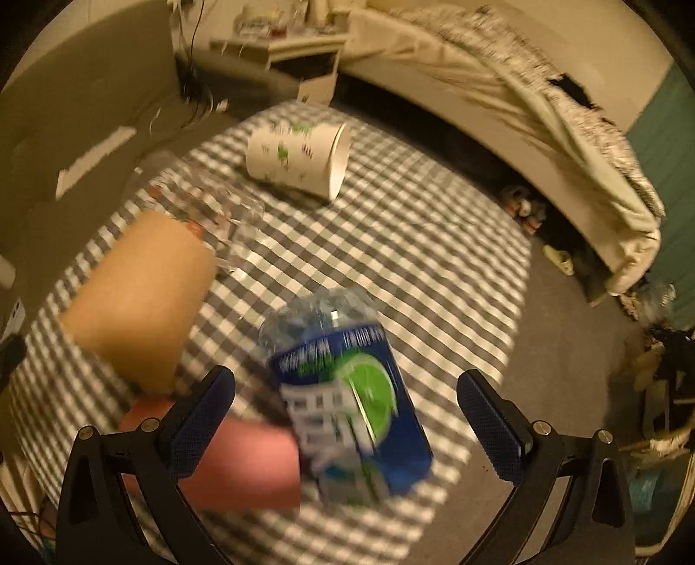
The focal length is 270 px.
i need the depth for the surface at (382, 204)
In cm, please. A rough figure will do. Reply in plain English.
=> Looks like 25 centimeters.
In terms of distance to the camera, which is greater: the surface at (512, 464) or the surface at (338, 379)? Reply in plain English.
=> the surface at (338, 379)
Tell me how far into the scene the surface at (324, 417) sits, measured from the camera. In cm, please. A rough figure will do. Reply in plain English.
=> It's about 11 centimeters away.
